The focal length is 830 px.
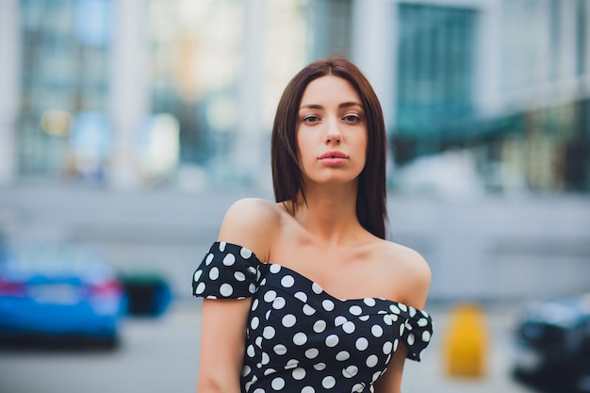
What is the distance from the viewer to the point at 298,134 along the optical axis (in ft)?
6.95

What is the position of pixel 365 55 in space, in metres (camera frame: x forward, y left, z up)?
(29.55, -2.51, 5.06)

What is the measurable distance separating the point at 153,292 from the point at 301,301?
15.7 metres

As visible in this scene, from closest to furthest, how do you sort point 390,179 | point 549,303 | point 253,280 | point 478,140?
point 253,280
point 549,303
point 390,179
point 478,140

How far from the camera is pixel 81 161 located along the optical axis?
2045 centimetres

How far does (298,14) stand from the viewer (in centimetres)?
2988

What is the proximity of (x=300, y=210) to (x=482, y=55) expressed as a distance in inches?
1208

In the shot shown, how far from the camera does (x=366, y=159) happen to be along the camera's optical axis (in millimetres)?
2195

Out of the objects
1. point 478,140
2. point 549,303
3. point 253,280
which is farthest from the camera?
point 478,140

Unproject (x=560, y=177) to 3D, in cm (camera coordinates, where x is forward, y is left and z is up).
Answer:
(2222, -713, 51)

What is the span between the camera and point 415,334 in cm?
215

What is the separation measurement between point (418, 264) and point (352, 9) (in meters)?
28.7

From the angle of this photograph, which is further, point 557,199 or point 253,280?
point 557,199

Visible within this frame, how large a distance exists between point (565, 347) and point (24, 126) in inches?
635

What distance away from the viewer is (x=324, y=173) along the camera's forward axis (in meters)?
2.08

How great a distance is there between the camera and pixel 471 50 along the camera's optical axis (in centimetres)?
3183

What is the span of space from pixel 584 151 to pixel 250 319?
2240 centimetres

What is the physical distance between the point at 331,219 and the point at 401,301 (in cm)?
28

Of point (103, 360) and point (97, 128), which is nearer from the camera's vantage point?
point (103, 360)

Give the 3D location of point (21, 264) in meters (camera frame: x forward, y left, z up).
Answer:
(11.34, 3.76, -0.93)

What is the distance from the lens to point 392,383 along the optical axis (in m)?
2.16

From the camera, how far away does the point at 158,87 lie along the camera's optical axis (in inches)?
1120
